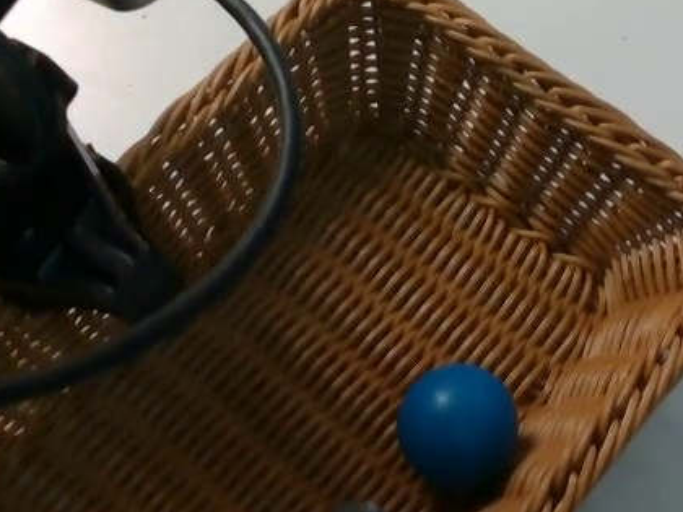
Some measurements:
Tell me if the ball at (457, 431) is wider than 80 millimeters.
no

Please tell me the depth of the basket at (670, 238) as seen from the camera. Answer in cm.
The basket at (670, 238) sits about 36.2 centimeters away.

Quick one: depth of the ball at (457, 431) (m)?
It's 0.339 meters away.

